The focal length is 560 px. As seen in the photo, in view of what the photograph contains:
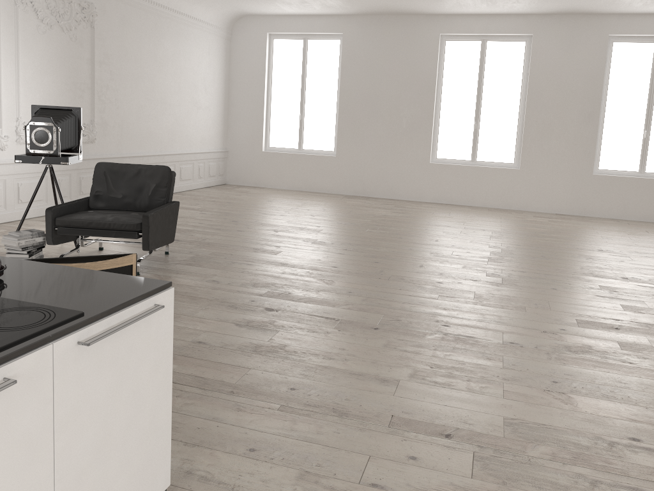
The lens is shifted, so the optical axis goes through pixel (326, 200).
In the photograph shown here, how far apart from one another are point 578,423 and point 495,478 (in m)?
0.78

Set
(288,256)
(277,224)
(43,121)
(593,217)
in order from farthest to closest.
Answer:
(593,217), (277,224), (288,256), (43,121)

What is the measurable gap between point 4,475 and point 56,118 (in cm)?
513

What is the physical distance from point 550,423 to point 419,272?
3043 mm

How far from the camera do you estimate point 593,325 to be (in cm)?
452

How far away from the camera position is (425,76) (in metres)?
11.6

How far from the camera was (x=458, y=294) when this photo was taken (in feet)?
17.0

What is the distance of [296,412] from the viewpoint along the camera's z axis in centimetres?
290

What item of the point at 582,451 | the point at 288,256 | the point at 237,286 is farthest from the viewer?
the point at 288,256

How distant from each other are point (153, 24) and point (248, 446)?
8.97m

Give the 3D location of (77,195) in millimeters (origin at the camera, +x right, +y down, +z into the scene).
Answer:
(-3776, -75, 8547)

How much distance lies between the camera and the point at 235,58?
42.1ft

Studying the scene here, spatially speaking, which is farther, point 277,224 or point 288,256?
point 277,224

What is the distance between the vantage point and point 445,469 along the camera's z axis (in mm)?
2483

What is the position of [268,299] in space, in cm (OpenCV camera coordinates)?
(-49, 83, 474)

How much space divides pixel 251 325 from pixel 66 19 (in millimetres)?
6116

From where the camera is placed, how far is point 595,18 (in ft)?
34.8

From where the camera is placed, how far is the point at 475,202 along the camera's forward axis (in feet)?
38.1

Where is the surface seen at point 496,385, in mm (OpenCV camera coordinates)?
(1006, 1096, 3349)

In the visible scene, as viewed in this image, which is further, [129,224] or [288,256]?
[288,256]

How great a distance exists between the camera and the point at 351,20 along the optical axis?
12.0 metres

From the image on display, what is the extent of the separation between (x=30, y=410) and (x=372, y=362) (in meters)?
2.44
